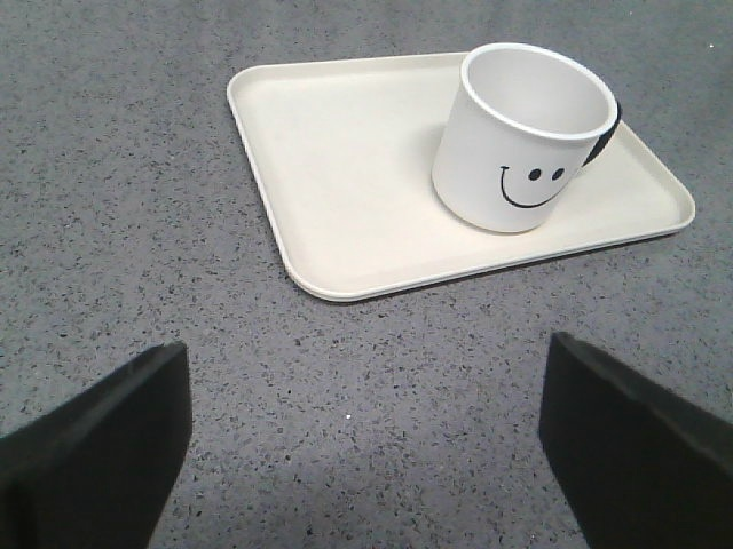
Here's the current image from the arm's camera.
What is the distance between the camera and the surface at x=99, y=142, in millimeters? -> 369 millimeters
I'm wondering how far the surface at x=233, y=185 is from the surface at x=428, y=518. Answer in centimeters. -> 23 centimeters
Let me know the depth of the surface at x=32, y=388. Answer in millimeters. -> 263 millimeters
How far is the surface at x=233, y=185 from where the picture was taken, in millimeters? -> 363 millimeters
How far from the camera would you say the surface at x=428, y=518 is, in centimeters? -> 25 centimeters
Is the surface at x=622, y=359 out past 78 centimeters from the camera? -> no
